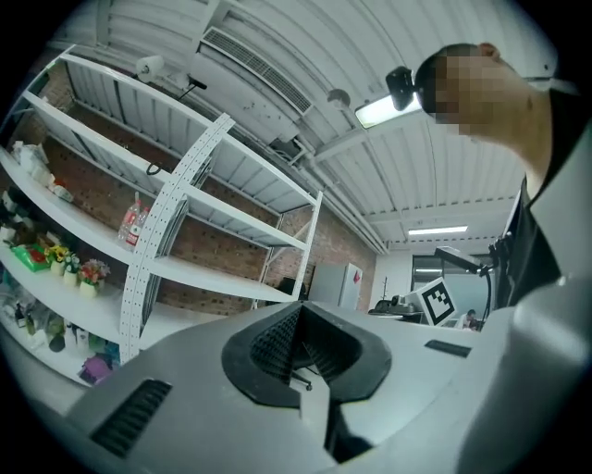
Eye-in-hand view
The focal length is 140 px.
Between point (375, 288) and point (325, 178), which is nearer the lens?
a: point (325, 178)
b: point (375, 288)
a

Which of point (417, 259) or point (301, 200) is the shorter distance from the camera?
a: point (417, 259)
b: point (301, 200)
b

Does point (190, 259) lie farther from the camera than point (349, 228)?
a: Yes
b: No
b

How far from point (349, 228) is point (375, 288)?
a: 5.10 m
b: 2.43 m
c: 1.15 m
d: 0.55 m
b

